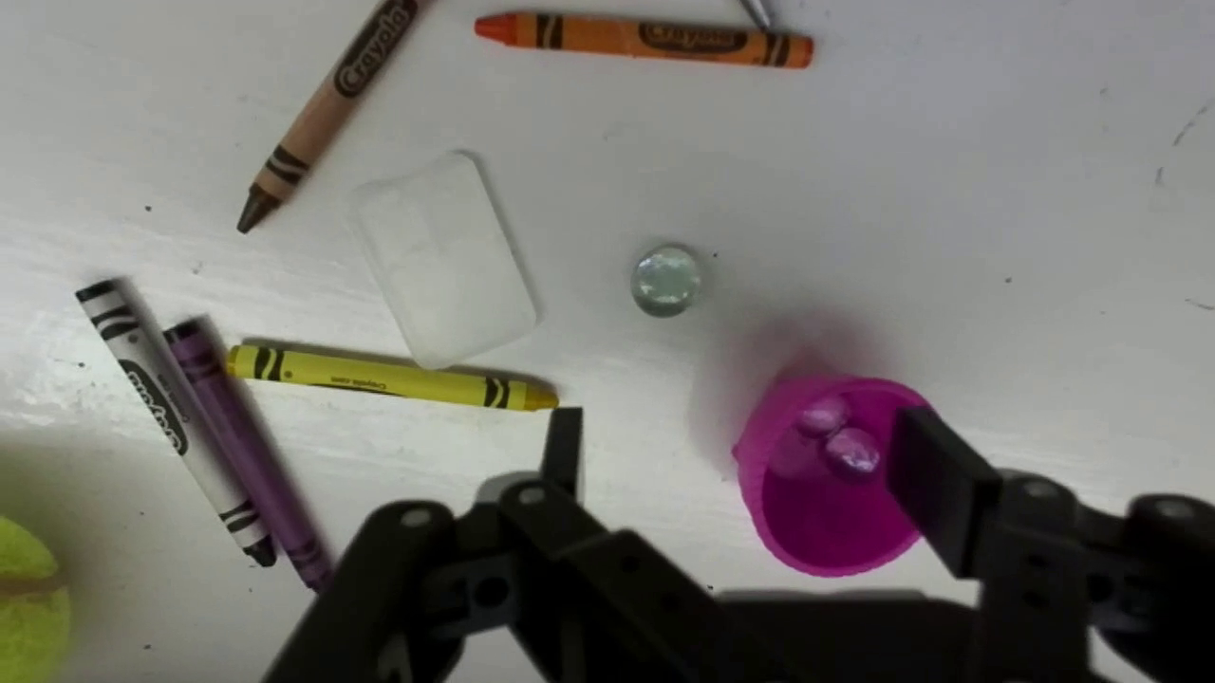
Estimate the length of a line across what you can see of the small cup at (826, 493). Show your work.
True size ≈ 5.9 cm
Opposite edges: (821, 576), (834, 376)
Apparent size = √((834 - 821)² + (576 - 376)²) = 200 px
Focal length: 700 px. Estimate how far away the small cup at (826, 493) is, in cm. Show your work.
Depth = focal length · true size / apparent size = 700 · 5.9 / 200 = 20.6 cm
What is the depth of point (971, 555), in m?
0.13
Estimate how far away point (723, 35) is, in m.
0.19
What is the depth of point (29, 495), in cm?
19.3
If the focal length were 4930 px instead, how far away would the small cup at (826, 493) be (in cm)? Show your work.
Depth = focal length · true size / apparent size = 4930 · 5.9 / 200 = 145.4 cm
